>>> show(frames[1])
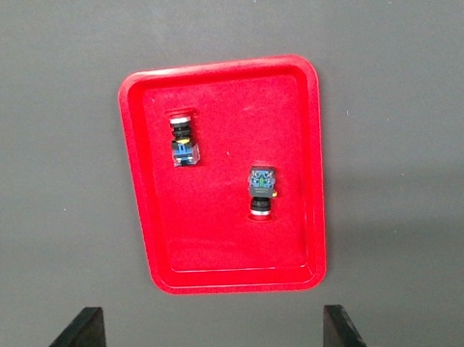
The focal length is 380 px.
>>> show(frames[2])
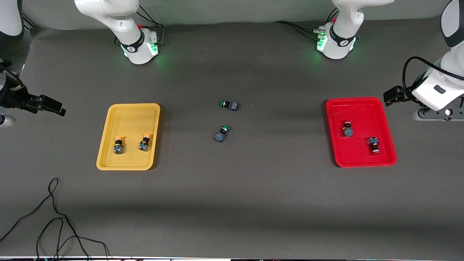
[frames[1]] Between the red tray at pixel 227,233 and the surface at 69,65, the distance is 330 millimetres.
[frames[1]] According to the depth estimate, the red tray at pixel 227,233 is 565 millimetres from the camera.
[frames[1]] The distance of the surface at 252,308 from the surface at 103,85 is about 408 millimetres.
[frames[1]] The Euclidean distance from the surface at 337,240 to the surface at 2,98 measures 535 millimetres.
